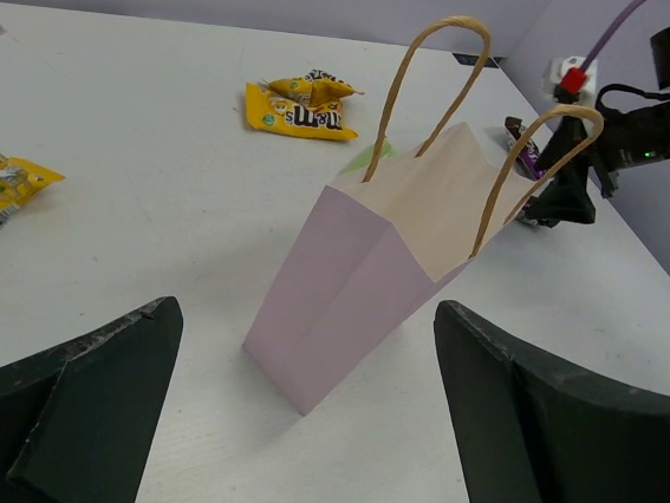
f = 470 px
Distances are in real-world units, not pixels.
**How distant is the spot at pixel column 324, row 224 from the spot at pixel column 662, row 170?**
74.8 cm

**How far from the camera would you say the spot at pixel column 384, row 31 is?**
Roughly 78.8 cm from the viewpoint.

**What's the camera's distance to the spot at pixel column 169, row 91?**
53.6 cm.

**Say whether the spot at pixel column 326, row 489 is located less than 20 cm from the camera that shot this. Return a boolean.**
false

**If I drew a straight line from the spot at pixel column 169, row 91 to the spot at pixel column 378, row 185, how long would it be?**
They're about 36.7 cm apart.

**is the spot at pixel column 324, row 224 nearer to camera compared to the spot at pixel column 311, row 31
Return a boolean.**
true

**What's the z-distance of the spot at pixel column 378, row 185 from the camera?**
The depth is 28.2 cm.

